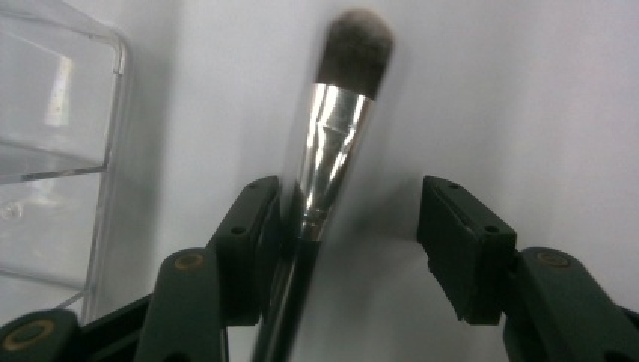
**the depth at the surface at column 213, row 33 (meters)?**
around 0.098 meters

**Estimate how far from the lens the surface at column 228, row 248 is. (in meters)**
around 0.063 meters

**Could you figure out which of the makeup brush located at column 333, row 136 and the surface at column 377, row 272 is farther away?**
the surface at column 377, row 272

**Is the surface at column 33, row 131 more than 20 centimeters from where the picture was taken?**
no

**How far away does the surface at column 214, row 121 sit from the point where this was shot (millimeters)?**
around 101 millimeters

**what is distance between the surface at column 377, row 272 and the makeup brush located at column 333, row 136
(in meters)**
around 0.049 meters

